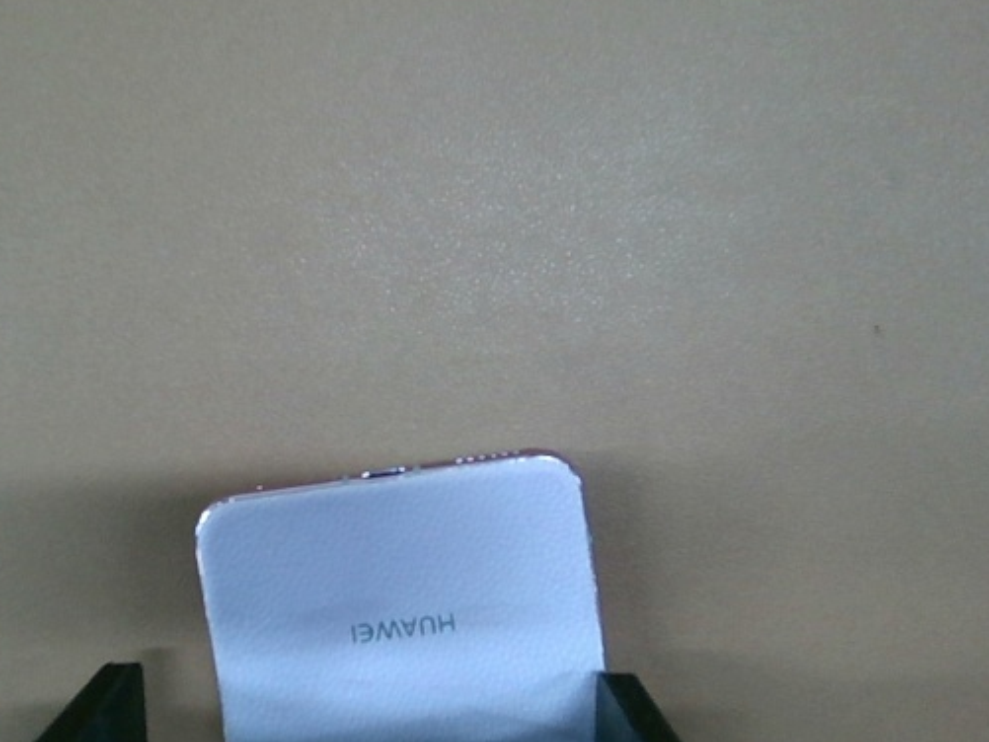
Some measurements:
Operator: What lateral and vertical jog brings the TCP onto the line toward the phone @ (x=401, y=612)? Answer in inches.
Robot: right: 0.3 inches; up: 0.9 inches
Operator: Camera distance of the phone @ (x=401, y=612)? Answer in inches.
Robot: about 5.6 inches
